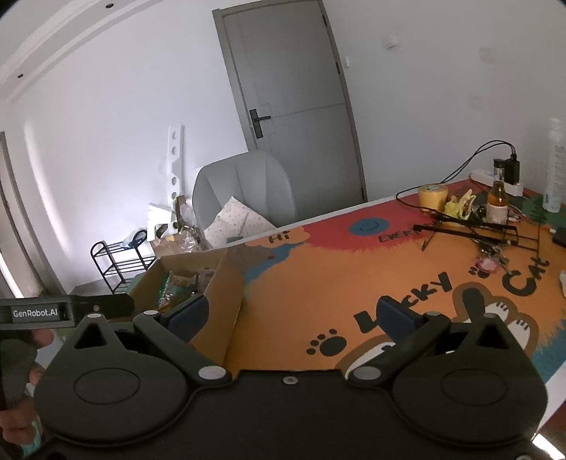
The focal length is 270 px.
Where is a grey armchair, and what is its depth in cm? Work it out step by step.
Location: (254, 178)
Edge pixels: (192, 203), (290, 184)
Span in pixels = sqrt((290 - 192)^2 + (203 - 184)^2) = 100 px
Real span: about 45.8 cm
Distance from the camera = focal length * real span / span in pixels = 270 * 45.8 / 100 = 123.7 cm
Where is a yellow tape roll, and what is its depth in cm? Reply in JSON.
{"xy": [433, 195], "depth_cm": 55.5}
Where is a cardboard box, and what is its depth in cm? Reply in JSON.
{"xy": [225, 291], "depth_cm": 37.4}
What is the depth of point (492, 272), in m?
0.338
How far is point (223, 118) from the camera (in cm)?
183.6
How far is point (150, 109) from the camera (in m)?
1.697
